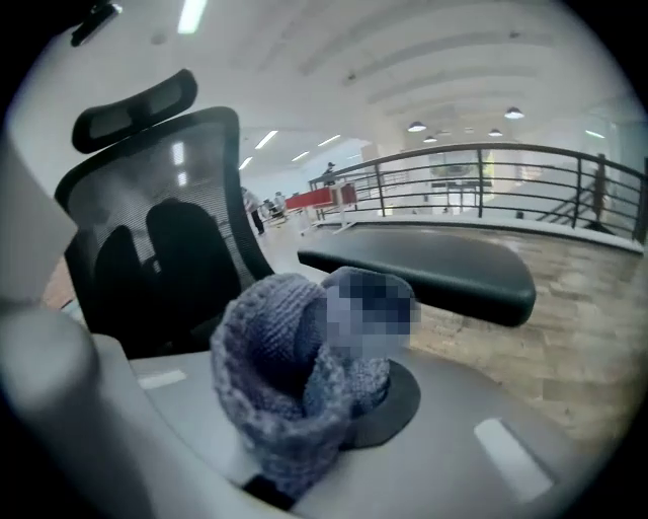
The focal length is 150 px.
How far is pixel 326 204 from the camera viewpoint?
2180 millimetres

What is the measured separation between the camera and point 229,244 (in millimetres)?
277

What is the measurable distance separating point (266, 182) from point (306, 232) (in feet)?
9.544

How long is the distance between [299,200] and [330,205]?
63.0cm

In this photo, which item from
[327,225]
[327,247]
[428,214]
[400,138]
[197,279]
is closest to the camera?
[327,247]

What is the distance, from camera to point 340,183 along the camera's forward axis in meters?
2.234

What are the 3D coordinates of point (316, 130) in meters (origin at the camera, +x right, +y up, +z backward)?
(-0.223, 2.834, -2.801)

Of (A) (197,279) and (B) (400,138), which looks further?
(B) (400,138)

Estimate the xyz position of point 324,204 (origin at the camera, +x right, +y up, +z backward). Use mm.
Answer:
(-29, 805, -2201)

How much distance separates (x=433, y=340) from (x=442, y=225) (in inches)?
65.03

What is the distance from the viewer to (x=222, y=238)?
26.9 cm

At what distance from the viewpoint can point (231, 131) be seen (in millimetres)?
266

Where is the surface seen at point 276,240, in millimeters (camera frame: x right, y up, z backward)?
(-1051, 375, -3145)

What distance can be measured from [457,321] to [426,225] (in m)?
1.570

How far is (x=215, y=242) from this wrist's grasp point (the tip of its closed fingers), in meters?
0.276

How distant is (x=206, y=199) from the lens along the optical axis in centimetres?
25.4

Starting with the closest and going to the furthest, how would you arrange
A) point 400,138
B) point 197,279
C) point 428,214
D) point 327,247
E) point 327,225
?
1. point 327,247
2. point 197,279
3. point 428,214
4. point 327,225
5. point 400,138

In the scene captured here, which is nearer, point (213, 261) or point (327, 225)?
point (213, 261)

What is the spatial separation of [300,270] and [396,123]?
5149 mm

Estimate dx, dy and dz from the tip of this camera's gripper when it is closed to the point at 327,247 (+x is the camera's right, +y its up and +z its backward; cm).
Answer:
(0.8, 6.6, -7.5)

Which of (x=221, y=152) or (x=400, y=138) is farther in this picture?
(x=400, y=138)

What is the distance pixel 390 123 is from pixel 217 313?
18.774 feet

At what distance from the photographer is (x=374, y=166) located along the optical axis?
2.100 metres

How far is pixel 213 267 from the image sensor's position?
260mm

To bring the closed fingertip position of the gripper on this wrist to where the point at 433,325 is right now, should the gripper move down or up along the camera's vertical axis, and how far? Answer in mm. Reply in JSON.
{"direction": "down", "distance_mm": 309}

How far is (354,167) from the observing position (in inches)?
91.32

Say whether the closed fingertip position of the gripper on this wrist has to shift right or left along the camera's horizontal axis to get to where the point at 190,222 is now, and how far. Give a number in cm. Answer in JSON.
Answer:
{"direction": "left", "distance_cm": 25.7}
